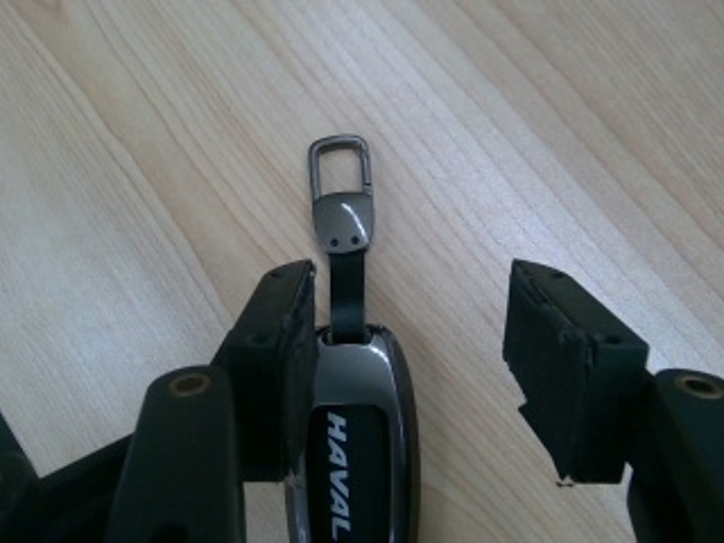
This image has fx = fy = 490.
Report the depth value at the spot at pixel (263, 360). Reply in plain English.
That's 7.3 cm.
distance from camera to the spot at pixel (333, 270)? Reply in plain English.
Somewhere near 16.2 cm.
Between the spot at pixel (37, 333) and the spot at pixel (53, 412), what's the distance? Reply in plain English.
Around 2.9 cm.
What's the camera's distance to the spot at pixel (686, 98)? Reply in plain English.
I'd say 16.8 cm.
